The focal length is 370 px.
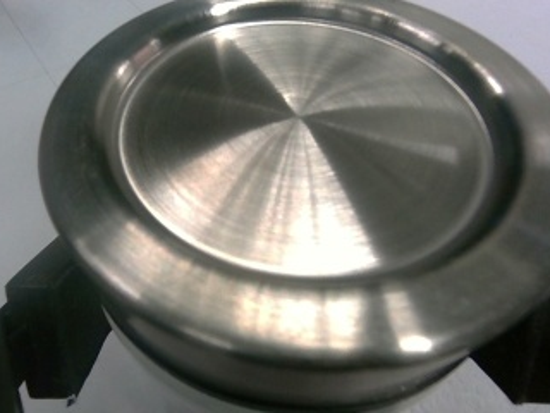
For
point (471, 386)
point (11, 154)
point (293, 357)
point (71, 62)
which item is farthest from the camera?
point (71, 62)

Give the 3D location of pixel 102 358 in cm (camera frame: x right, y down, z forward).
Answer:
(-6.6, 5.8, 13.6)

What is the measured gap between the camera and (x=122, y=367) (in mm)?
134

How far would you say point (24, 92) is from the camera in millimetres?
229

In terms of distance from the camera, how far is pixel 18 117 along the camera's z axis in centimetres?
21.4

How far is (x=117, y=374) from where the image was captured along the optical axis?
0.436 feet

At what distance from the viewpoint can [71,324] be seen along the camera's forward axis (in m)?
0.075

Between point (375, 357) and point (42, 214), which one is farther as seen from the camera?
point (42, 214)

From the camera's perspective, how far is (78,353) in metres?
0.077

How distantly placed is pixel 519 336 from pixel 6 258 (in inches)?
7.44

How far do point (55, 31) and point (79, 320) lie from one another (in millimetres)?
285

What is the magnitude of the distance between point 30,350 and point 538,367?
0.342ft

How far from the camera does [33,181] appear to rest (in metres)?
0.186

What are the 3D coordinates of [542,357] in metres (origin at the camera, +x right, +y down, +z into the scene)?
(0.054, 0.031, 0.081)

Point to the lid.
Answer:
(313, 162)

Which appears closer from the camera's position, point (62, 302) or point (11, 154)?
point (62, 302)

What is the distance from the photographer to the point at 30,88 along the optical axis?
23.2 cm
